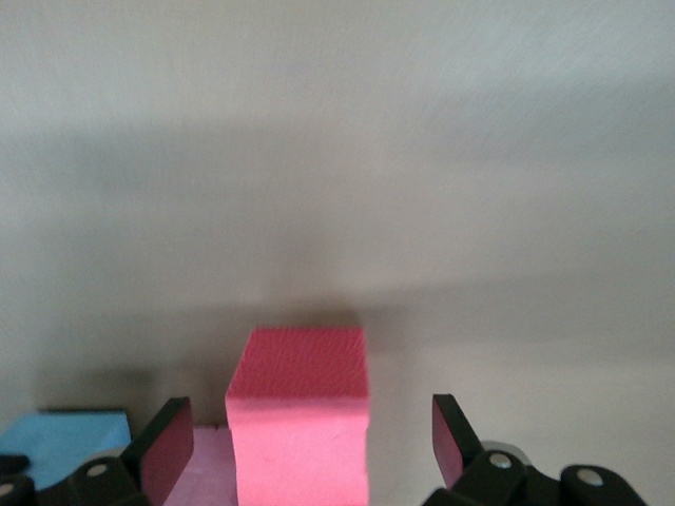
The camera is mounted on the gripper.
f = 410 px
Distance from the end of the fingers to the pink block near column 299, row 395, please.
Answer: 0.3 in
